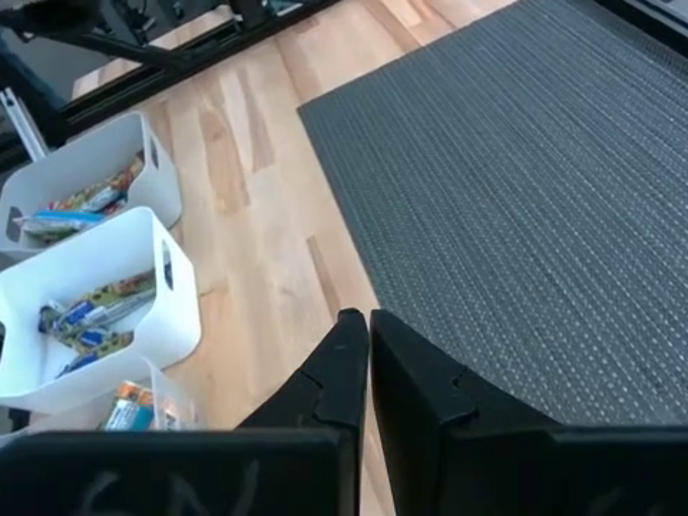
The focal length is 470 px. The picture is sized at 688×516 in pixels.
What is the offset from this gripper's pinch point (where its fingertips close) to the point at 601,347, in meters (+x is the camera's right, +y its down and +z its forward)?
(0.172, 0.045, 0.221)

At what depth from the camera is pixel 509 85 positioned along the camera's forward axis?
49.7 centimetres

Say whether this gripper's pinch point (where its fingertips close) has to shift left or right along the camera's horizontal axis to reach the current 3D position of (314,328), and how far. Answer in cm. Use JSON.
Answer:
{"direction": "left", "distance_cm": 3.3}

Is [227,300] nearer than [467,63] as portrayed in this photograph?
Yes

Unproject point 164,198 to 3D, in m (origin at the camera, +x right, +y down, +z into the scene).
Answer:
(-0.201, -0.067, 0.515)

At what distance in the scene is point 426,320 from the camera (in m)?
0.381

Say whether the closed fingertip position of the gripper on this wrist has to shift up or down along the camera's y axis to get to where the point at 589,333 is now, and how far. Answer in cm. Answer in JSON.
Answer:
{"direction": "down", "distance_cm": 3.6}

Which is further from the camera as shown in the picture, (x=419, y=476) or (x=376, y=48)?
(x=376, y=48)

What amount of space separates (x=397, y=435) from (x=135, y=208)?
42.5 cm

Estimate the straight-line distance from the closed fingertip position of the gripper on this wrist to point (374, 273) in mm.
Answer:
312

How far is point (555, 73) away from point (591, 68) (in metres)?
0.033

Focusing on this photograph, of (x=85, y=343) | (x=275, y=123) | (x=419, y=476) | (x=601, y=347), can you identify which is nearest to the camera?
(x=419, y=476)

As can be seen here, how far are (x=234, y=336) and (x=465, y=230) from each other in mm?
230

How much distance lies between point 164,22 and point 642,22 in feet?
9.074

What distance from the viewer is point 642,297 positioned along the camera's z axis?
340 mm

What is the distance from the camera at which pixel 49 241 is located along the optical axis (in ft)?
1.812

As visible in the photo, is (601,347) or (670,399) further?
(601,347)

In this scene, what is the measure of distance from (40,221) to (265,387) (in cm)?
35.3

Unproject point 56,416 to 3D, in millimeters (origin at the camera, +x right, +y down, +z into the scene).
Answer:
(-261, 144, 414)

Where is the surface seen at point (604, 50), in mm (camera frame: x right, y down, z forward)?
(268, -214, 483)

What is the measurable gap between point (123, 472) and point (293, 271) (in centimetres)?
41.7

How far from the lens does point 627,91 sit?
0.445 m

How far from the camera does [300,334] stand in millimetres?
410

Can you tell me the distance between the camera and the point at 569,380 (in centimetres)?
32.5

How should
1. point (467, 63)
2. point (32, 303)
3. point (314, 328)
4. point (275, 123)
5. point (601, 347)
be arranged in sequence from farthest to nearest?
point (275, 123), point (467, 63), point (32, 303), point (314, 328), point (601, 347)

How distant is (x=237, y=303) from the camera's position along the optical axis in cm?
45.1

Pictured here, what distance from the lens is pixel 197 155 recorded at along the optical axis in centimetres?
60.3
